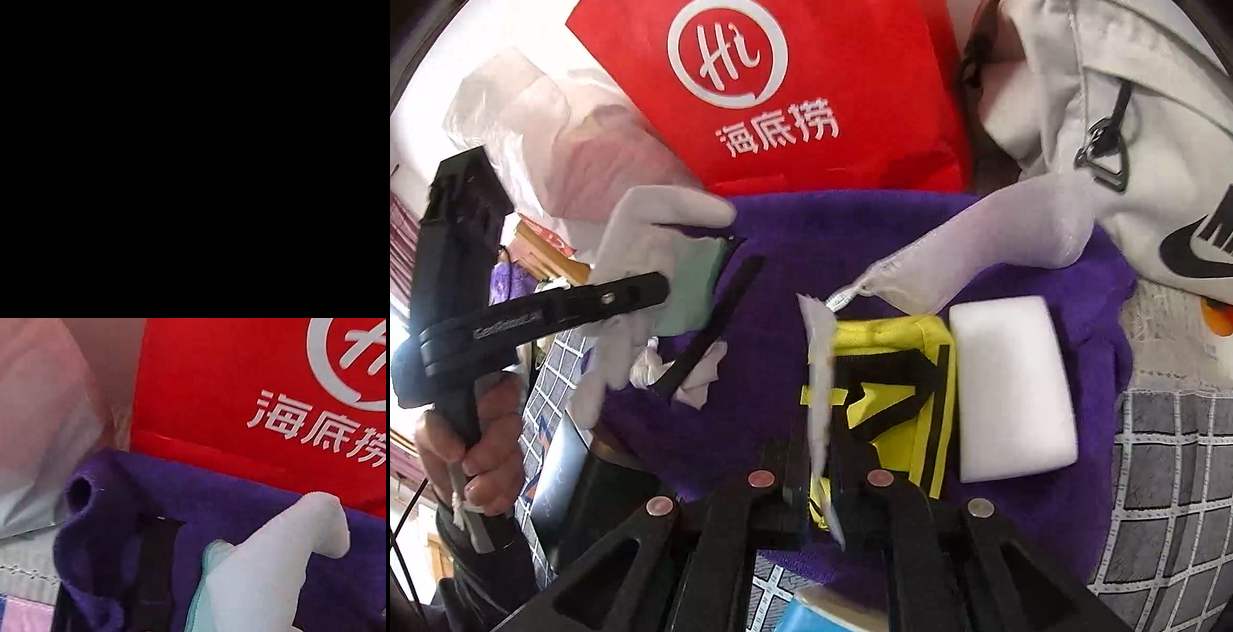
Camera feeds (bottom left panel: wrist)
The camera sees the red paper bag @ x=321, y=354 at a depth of 13.7 cm.
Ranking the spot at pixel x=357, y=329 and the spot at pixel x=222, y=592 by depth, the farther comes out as the spot at pixel x=357, y=329.
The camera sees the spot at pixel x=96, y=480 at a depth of 14.2 cm.
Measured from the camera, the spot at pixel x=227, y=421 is 17.8 cm away.
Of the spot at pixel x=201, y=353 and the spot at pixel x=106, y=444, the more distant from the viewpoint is the spot at pixel x=106, y=444.
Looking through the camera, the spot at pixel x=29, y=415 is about 13.9 cm away.
